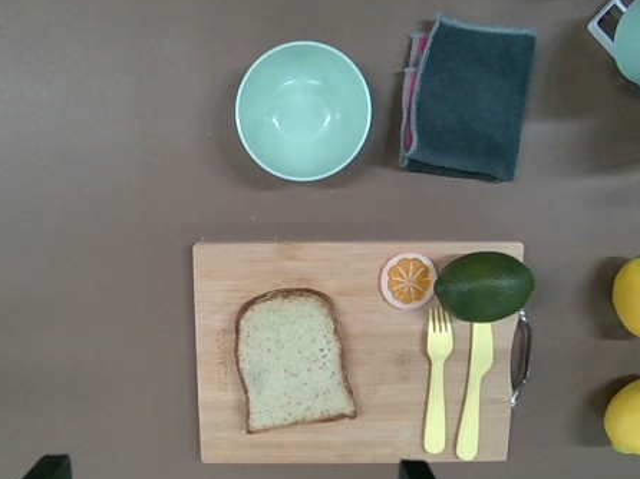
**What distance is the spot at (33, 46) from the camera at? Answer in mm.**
523

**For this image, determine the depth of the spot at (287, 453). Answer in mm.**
579

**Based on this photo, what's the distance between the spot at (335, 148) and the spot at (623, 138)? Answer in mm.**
288

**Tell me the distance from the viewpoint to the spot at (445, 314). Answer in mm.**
565

